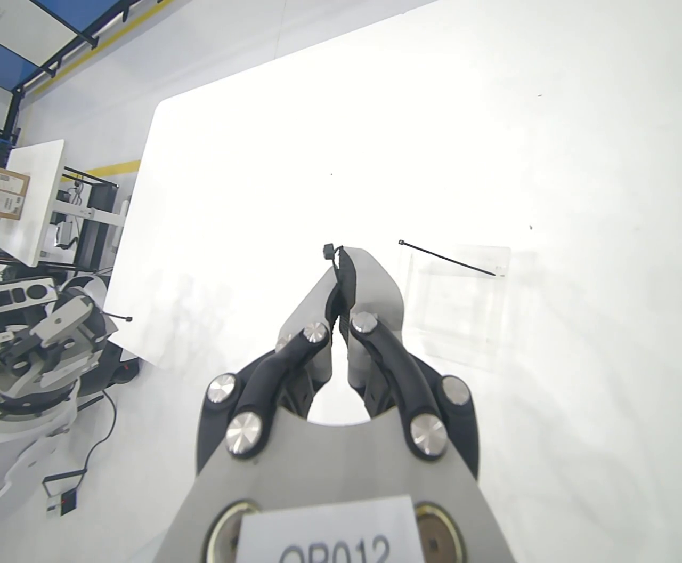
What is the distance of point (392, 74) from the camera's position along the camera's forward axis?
327 millimetres

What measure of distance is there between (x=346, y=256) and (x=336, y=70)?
1.282ft

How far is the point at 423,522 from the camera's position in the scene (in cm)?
4.7

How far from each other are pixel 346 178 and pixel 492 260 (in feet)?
0.708

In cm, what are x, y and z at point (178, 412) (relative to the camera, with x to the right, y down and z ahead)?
(-108.5, 90.6, 144.6)

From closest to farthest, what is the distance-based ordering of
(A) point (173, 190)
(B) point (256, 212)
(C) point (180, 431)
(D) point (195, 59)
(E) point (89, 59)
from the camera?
(B) point (256, 212) → (A) point (173, 190) → (C) point (180, 431) → (D) point (195, 59) → (E) point (89, 59)

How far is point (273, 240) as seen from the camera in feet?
1.241

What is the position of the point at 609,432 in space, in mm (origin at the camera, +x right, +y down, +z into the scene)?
(205, 136, 192)

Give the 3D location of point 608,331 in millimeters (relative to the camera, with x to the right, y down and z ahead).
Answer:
(215, 57, 203)

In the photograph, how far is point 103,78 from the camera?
221.9cm

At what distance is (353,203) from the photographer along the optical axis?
1.075 feet

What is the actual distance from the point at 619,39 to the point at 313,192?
36.6cm

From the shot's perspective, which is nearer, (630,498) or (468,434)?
(468,434)

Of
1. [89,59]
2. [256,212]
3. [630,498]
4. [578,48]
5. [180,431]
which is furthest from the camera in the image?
[89,59]

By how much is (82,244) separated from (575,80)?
99.41 inches

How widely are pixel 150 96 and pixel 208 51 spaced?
0.654m

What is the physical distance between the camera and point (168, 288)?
46.4cm

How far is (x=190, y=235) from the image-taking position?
0.460m

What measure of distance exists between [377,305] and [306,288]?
0.257 metres

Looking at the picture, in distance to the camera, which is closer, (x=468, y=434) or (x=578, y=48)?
(x=468, y=434)

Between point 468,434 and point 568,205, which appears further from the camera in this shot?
point 568,205

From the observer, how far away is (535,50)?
0.848ft

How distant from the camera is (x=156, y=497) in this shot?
1.455 meters
